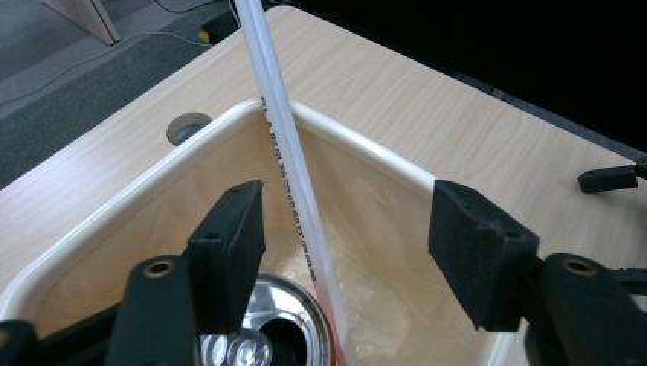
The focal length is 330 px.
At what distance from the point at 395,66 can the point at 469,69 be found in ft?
2.30

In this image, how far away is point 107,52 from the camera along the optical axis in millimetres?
1394

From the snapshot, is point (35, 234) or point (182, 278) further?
point (35, 234)

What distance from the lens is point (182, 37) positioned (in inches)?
57.28

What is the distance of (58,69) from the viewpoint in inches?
52.70

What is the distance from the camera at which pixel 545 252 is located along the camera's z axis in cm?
29.3

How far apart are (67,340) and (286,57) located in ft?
1.32

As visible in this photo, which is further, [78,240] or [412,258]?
[412,258]

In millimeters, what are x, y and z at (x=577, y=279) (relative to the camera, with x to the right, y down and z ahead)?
(47, 18, 61)

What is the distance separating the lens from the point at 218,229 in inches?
2.88

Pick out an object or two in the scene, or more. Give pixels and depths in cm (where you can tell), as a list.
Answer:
- white tube (286, 144)
- shiny metal can (290, 324): 11.3 cm
- tub (359, 150): 16.3 cm
- table (426, 107): 38.1 cm

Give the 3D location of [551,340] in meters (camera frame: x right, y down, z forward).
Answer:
(0.044, 0.030, 0.063)

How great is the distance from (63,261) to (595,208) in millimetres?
413

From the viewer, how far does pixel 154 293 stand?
59 millimetres

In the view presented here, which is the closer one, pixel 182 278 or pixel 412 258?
pixel 182 278

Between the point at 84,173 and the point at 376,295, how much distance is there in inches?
11.78

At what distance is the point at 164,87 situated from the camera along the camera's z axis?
38.6cm

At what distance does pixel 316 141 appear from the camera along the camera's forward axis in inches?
6.95
